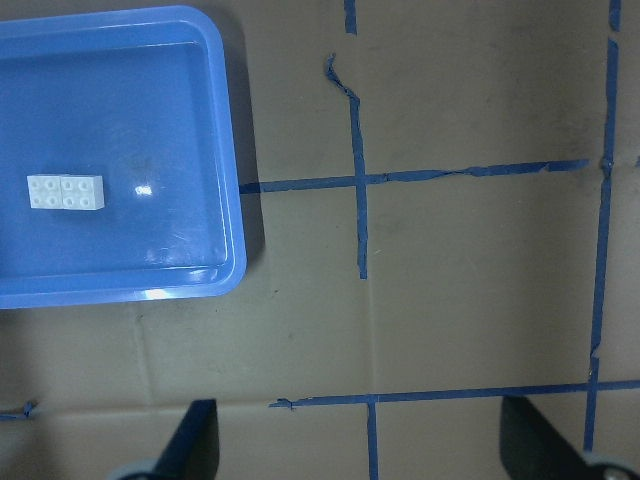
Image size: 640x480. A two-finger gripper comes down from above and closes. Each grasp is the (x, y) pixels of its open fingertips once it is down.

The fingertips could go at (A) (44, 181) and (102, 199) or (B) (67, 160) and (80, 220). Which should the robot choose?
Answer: B

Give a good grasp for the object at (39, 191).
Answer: [[67, 163], [73, 217]]

